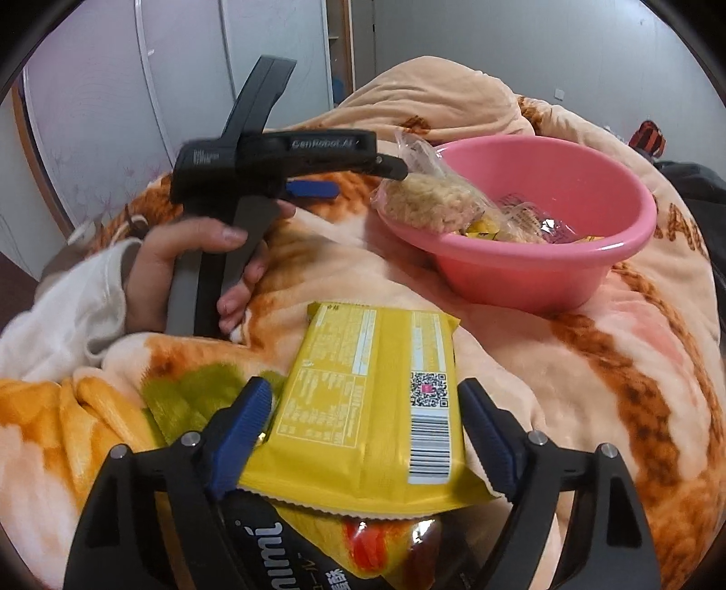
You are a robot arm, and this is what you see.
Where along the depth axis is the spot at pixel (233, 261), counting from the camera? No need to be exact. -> approximately 0.17 metres
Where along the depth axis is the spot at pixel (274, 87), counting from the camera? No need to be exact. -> approximately 0.13 metres
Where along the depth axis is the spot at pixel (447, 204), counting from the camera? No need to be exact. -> approximately 0.18 metres
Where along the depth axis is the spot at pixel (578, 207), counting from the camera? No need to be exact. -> approximately 0.28 metres
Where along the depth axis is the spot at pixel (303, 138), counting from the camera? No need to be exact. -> approximately 0.13 metres
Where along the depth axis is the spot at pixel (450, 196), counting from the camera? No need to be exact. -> approximately 0.18 metres
